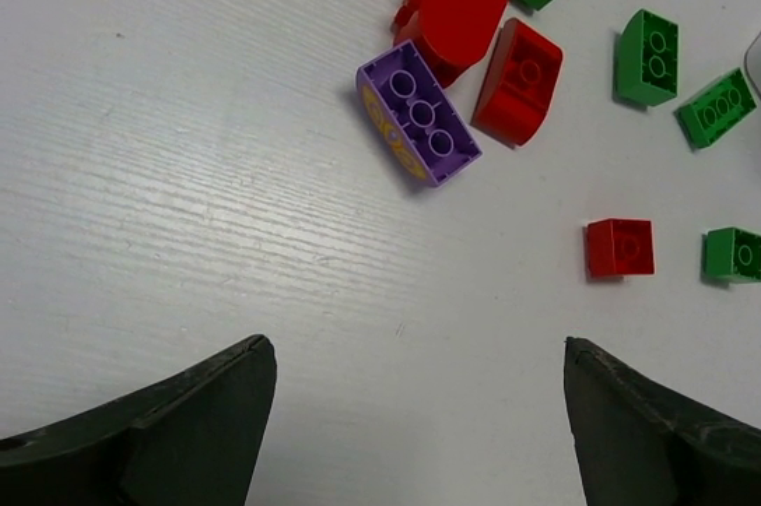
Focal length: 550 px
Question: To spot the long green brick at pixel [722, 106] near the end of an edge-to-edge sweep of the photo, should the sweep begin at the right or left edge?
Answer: Left.

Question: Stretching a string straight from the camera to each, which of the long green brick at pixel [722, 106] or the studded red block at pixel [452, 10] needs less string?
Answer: The studded red block.

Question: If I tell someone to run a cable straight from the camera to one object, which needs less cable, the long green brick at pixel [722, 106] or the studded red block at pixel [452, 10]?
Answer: The studded red block.

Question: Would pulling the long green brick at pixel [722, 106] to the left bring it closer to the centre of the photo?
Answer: Yes.

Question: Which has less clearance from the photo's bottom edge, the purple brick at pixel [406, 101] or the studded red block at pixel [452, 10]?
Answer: The purple brick.

